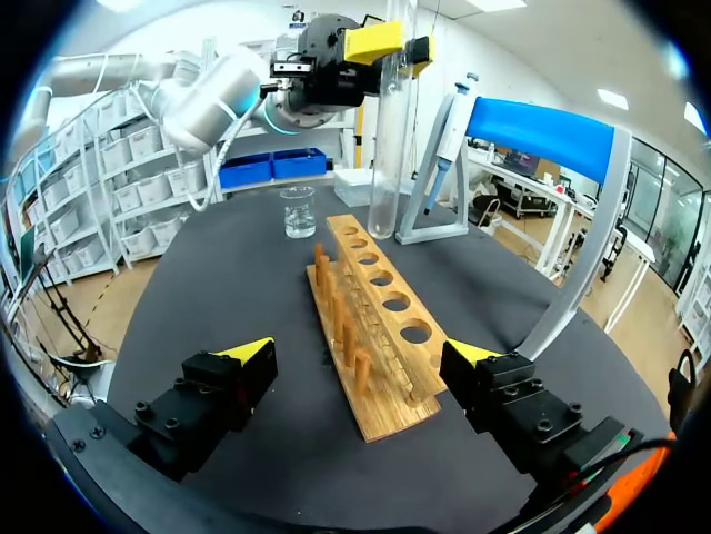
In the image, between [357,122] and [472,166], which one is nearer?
[357,122]

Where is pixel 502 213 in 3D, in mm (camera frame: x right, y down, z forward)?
(1987, -649, 2803)

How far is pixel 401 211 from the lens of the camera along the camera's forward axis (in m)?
0.541

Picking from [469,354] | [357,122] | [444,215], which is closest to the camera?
[469,354]

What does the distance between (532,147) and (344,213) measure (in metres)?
0.411

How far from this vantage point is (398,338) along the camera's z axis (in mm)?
143

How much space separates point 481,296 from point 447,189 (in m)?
2.869

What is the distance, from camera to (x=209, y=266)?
1.123ft

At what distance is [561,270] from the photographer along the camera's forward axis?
156.4cm

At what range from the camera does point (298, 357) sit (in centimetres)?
21.9

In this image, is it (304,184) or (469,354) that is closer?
(469,354)

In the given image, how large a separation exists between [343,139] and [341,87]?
218.9cm

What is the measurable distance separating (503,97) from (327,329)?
3.930m

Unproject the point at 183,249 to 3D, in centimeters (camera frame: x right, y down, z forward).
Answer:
(-36.6, -2.0, 38.6)

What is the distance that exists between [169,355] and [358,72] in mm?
364

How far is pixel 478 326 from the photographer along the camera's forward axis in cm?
25.5

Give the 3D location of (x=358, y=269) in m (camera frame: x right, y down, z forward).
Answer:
(-0.002, 0.009, 0.205)

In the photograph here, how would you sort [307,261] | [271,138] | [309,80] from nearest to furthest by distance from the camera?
[309,80], [307,261], [271,138]

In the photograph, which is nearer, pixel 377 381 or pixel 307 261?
pixel 377 381

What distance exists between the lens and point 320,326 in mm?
257

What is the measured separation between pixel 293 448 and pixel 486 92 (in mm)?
3714

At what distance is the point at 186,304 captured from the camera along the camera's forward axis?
26.5cm

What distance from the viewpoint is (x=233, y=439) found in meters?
0.135
